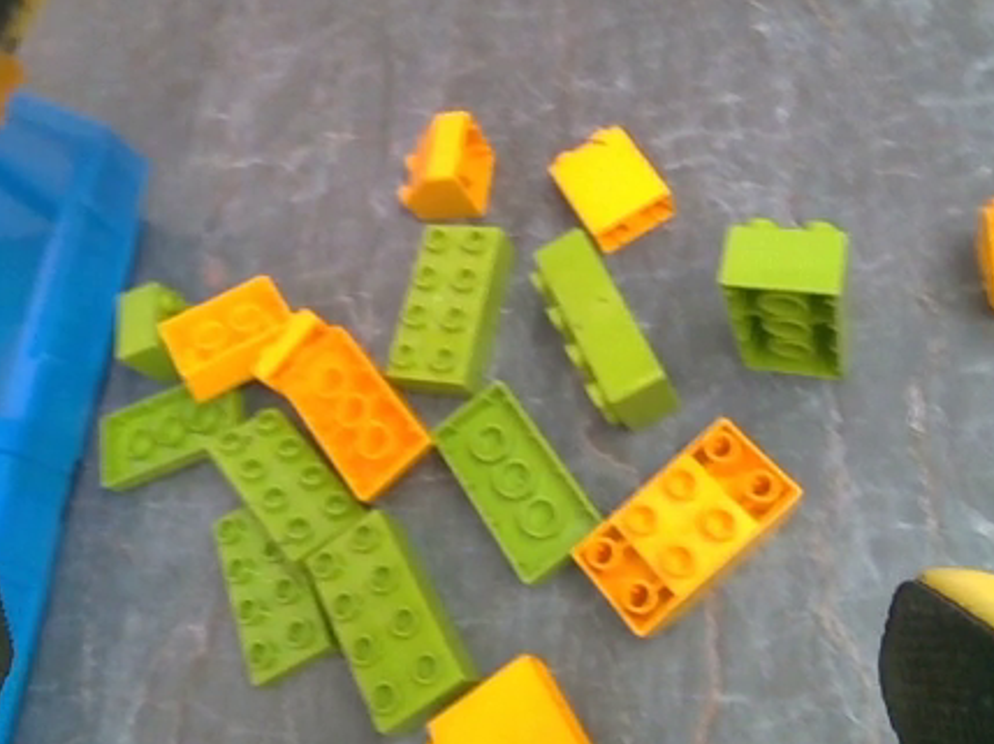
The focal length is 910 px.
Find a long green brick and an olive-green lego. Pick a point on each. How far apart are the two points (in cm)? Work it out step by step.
Long green brick: at (534, 511), depth ≈ 30.1 cm
Olive-green lego: at (411, 664), depth ≈ 28.1 cm
Offset in the image plane ≈ 5.8 cm
Depth offset = 30.1 − 28.1 = 2.0 cm
Total distance = √(offset in the image plane² + depth offset²) = √(5.8² + 2.0²) = 6.1 cm
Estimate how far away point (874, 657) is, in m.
0.253
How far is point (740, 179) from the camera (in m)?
0.337
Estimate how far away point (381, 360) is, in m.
0.364
